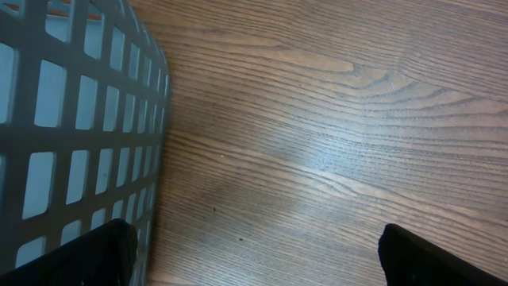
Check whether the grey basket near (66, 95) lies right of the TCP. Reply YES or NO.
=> NO.
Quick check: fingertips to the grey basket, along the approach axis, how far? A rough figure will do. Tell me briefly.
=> The grey basket: 0.04 meters.
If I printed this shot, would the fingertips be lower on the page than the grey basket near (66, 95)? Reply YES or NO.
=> YES.
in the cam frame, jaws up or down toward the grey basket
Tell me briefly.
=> Up in the wrist-cam view.
